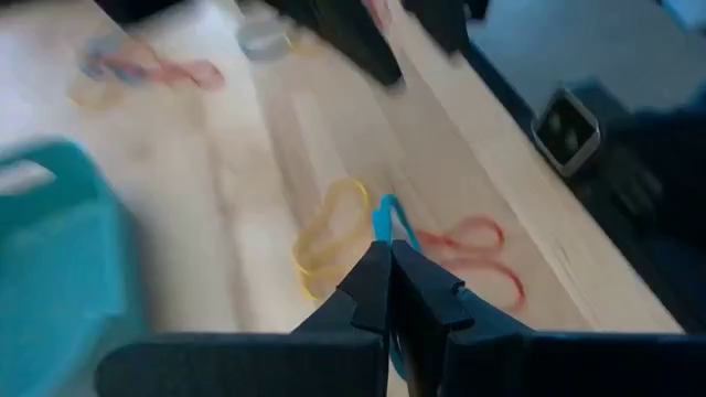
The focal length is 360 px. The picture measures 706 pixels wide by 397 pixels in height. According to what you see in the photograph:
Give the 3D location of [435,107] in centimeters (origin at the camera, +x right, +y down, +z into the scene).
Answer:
(6.6, -7.9, 29.7)

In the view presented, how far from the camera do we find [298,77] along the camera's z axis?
0.332m

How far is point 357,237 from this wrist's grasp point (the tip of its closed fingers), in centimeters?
12.7

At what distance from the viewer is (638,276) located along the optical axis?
0.209 m

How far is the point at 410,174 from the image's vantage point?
0.857ft

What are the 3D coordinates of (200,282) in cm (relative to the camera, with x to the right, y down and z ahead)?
(-9.9, 5.2, 22.7)

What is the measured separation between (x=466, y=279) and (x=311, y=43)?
275 mm

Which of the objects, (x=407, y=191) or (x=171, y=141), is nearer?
(x=407, y=191)

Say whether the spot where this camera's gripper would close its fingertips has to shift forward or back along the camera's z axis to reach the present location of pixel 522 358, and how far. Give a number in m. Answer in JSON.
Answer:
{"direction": "back", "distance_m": 0.072}

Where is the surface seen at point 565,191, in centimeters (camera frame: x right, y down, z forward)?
(14.4, -0.7, 24.4)

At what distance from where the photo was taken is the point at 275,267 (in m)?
0.229

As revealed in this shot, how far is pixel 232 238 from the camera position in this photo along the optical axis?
0.243 m

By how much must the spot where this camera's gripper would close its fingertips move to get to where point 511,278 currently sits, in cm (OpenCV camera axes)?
(8.3, 2.7, 10.4)

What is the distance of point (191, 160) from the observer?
0.285 meters

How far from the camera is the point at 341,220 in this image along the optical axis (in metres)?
0.244

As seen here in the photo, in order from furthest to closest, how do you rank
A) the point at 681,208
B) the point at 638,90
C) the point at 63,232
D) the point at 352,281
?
the point at 638,90
the point at 63,232
the point at 681,208
the point at 352,281

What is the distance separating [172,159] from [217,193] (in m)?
0.058

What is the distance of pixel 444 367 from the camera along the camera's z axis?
0.060 m

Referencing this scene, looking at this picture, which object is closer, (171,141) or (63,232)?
(63,232)

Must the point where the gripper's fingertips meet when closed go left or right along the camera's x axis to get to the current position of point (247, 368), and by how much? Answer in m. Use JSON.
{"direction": "left", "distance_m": 0.021}

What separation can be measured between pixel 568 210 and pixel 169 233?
0.895 ft

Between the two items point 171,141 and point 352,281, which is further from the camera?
point 171,141

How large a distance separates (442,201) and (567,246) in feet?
0.268

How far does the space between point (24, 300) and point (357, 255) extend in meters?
0.213

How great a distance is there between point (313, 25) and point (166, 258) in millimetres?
182

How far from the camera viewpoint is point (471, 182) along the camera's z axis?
0.832ft

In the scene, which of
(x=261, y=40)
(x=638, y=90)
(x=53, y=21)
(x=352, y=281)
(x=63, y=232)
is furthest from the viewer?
(x=53, y=21)
